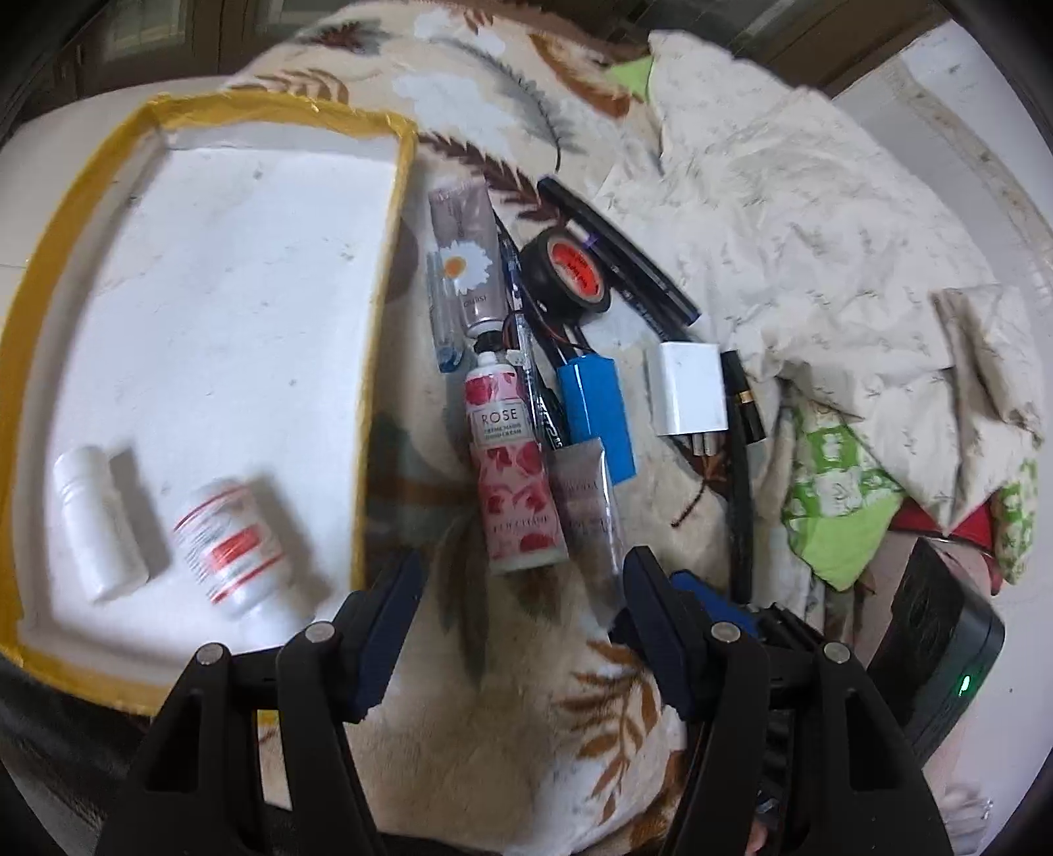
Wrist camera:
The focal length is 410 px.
Which horizontal direction does the blue cylindrical battery pack take toward the red-striped label in this image, right or left?
[a] right [b] left
Answer: [b] left
Does the pink rose-printed hand cream tube appear to the left or to the right of the red-striped label in the frame?
[a] right [b] left
Answer: [a] right
To reach the daisy, does the white square plug adapter need to go left or right, judging by the image?
[a] right [b] left
Answer: [b] left
To be at the red-striped label, must the blue cylindrical battery pack go farther from the camera or closer to it?
[a] farther [b] closer
Answer: [b] closer
Would the pink rose-printed hand cream tube be narrow enough to fit between fingers spread 0.07 metres apart?
[a] No [b] Yes
Answer: [b] Yes
From the camera's viewpoint, does the white square plug adapter sit closer or farther than the red-striped label?
[a] farther [b] closer
Answer: [a] farther
